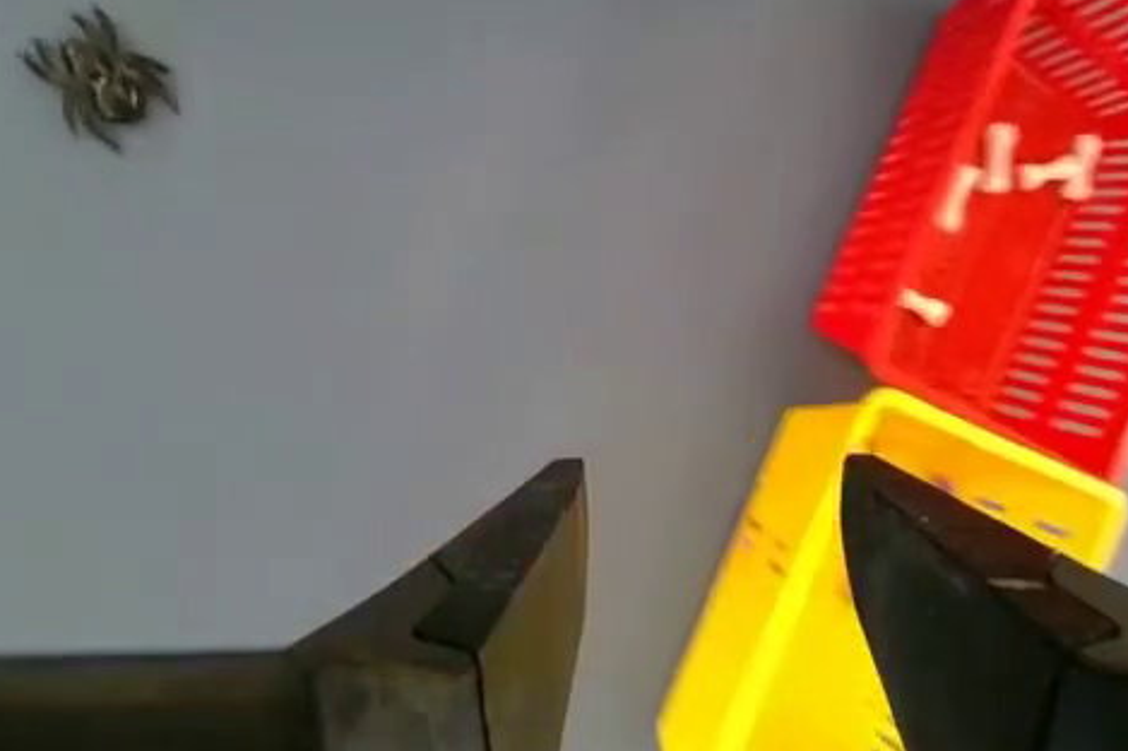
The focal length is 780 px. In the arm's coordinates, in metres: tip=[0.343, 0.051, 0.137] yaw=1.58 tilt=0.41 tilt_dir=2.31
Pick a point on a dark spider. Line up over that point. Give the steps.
Dark spider: pixel (107, 78)
Going straight down, the gripper lands at: (533, 393)
Gap right in the picture ≈ -0.110 m
Gap up in the picture ≈ 0.084 m
Picture right, in the arm's axes = (cos(yaw), sin(yaw)) = (cos(1.58), sin(1.58)) = (-0.009, 1.000)
Picture up, in the arm's axes = (-sin(yaw), cos(yaw)) = (-1.000, -0.009)
Move = gap right × picture right + gap up × picture up = -0.110 × (-0.009, 1.000) + 0.084 × (-1.000, -0.009) = (-0.083, -0.111) m
Goal = tip + move = (0.343, 0.051) + (-0.083, -0.111) = (0.260, -0.060) m
Length of the move = √((-0.083)² + (-0.111)²) = 0.139 m
Already lined up (within 0.02 m)? 0.139 ≥ 0.02, so no
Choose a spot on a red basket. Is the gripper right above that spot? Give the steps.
Red basket: pixel (1011, 299)
Going straight down, the gripper lands at: (533, 393)
Gap right in the picture ≈ 0.185 m
Gap up in the picture ≈ 0.029 m
Picture right, in the arm's axes = (cos(yaw), sin(yaw)) = (cos(1.58), sin(1.58)) = (-0.009, 1.000)
Picture up, in the arm's axes = (-sin(yaw), cos(yaw)) = (-1.000, -0.009)
Move = gap right × picture right + gap up × picture up = 0.185 × (-0.009, 1.000) + 0.029 × (-1.000, -0.009) = (-0.031, 0.185) m
Goal = tip + move = (0.343, 0.051) + (-0.031, 0.185) = (0.312, 0.236) m
Length of the move = √((-0.031)² + 0.185²) = 0.188 m
Lined up (within 0.02 m)? 0.188 ≥ 0.02, so no
